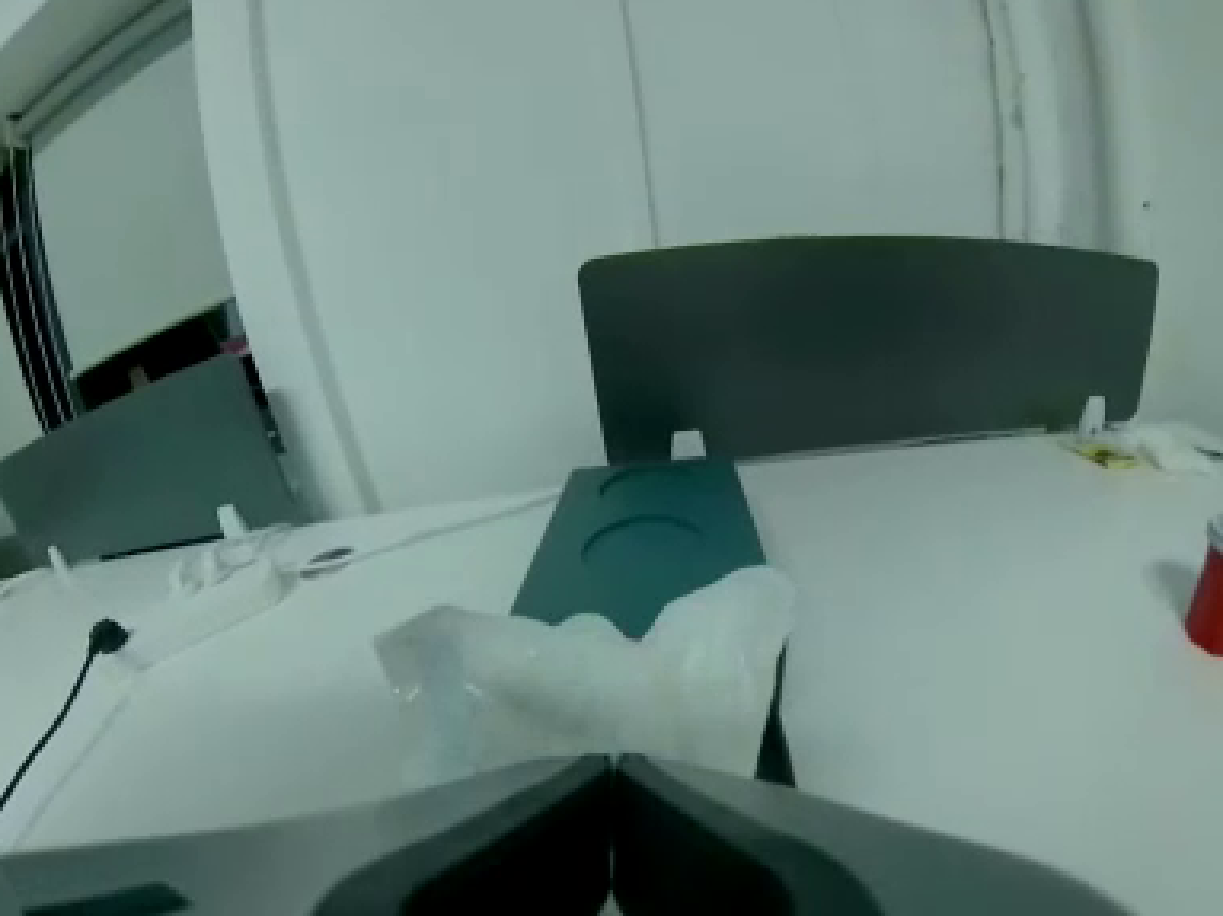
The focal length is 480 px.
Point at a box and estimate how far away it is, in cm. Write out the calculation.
Position in the image: (640, 544)
Edges: (534, 558), (757, 541)
Apparent span = sqrt((757 - 534)^2 + (558 - 541)^2) = 224 px
Real span ≈ 14.9 cm
Distance from the camera = focal length * real span / apparent span = 480 * 14.9 / 224 = 31.9 cm
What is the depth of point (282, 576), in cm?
47.2
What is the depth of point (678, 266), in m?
0.46
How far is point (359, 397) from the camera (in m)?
0.62
